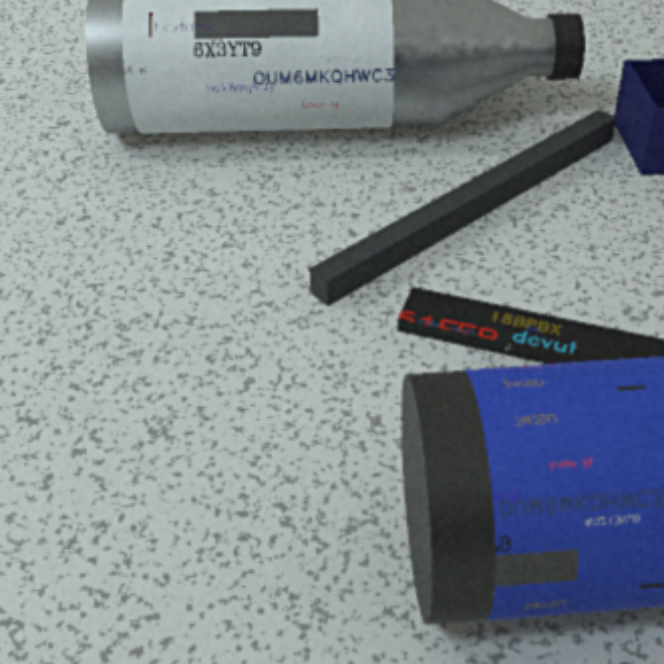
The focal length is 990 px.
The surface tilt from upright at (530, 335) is 89°.
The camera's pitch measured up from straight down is 47°.
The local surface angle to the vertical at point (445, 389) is 73°.
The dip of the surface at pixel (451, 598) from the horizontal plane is 88°.
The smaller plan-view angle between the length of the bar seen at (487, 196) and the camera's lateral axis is 40°.
